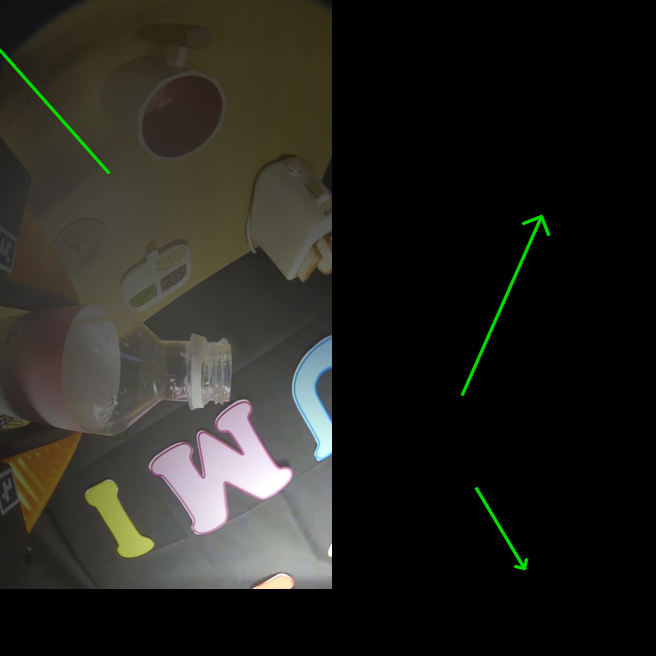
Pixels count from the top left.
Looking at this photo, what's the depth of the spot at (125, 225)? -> 37.8 cm
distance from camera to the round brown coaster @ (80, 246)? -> 34.4 cm
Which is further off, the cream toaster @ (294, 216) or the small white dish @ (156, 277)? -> the small white dish
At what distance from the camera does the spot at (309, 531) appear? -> 44.0 cm
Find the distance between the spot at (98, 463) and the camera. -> 66.5 cm
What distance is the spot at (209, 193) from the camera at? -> 44.6 cm
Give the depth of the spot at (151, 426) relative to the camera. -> 65.7 cm
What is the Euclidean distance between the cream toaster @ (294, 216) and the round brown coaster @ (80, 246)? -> 38.1 cm
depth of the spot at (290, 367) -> 60.6 cm
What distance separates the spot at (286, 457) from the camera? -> 53.6 cm
